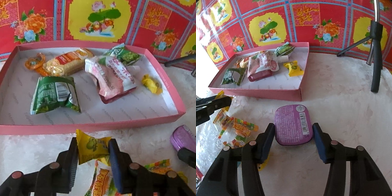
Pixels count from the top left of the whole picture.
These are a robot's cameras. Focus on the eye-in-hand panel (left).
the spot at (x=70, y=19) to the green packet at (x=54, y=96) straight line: 14.9 cm
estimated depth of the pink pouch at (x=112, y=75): 17.5 cm
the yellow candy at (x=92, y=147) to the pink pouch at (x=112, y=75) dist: 10.4 cm
